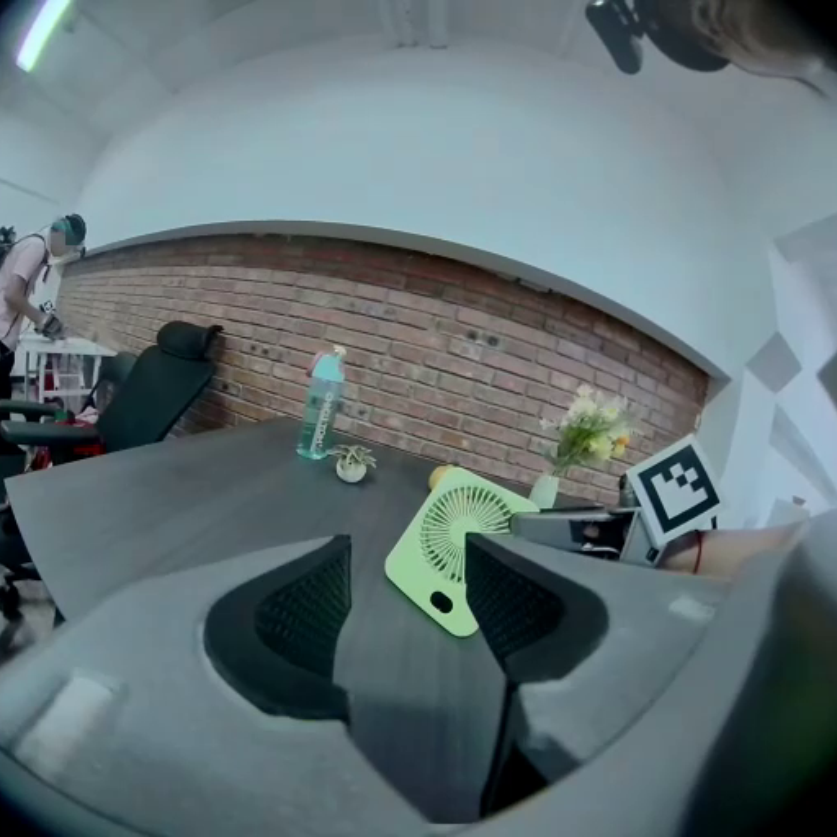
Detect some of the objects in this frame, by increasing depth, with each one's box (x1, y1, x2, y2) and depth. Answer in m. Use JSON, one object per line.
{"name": "green portable fan", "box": [384, 468, 538, 638], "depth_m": 0.262}
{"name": "small potted plant", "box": [530, 386, 631, 508], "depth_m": 0.419}
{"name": "small potted plant", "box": [330, 445, 376, 484], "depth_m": 0.495}
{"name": "flower vase", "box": [530, 474, 559, 510], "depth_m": 0.508}
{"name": "blue plastic bottle", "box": [296, 347, 347, 459], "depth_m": 0.547}

